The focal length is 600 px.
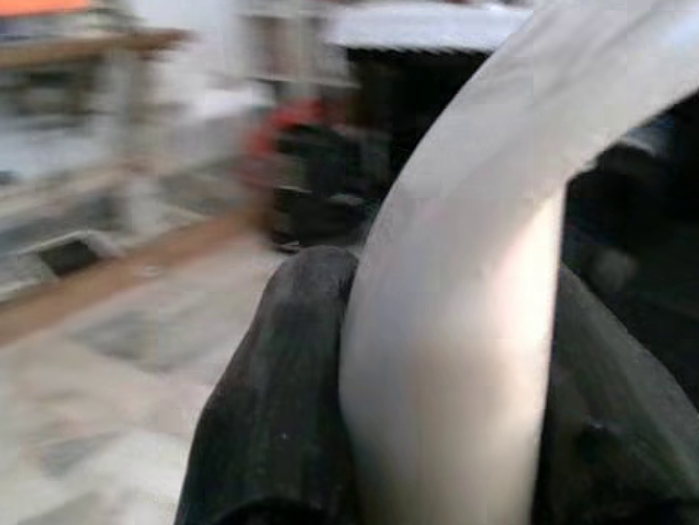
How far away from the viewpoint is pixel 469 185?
0.244 feet

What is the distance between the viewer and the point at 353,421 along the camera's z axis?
61 millimetres

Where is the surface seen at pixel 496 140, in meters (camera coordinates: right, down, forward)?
(0.019, -0.016, 0.076)

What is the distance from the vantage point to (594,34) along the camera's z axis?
0.07 metres

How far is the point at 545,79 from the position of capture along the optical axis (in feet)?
0.24

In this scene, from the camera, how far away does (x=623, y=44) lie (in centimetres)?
6.9

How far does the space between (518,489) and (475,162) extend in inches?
1.54

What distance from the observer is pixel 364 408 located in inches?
2.40

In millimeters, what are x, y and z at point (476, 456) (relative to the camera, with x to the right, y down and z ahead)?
(13, 20, 61)

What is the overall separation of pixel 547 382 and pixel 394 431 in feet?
0.06

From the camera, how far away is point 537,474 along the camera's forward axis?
6.4 cm

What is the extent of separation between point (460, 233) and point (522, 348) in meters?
0.02

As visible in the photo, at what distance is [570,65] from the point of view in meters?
0.07
